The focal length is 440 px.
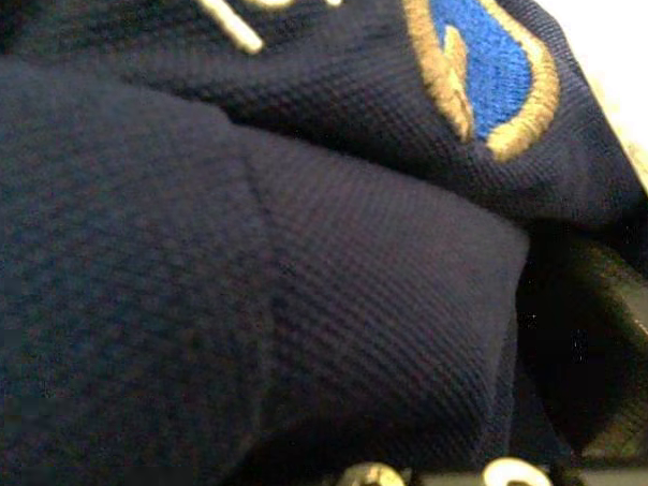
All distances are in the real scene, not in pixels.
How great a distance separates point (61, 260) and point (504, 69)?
0.060m

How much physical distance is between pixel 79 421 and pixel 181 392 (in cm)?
1.1

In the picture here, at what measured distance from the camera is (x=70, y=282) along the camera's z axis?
0.041 meters

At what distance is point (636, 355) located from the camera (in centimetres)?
5.6

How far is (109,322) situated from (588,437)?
0.214 ft

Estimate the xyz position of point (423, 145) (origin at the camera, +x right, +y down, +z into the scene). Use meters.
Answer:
(0.012, -0.012, 0.052)

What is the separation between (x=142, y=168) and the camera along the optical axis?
53 millimetres

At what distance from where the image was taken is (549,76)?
0.185 feet

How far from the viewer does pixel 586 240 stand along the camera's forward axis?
0.064m

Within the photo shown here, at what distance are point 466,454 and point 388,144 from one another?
4.1 centimetres

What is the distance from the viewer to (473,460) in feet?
0.184

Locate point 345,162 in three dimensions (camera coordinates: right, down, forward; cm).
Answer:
(0.3, -0.9, 5.1)

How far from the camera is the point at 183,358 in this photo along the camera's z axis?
1.97 inches

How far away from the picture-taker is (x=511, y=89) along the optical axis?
6.1 centimetres

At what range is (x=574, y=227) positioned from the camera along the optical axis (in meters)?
0.064

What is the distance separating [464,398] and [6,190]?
5.9 cm

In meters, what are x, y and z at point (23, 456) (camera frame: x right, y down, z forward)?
(-0.032, 0.023, 0.047)
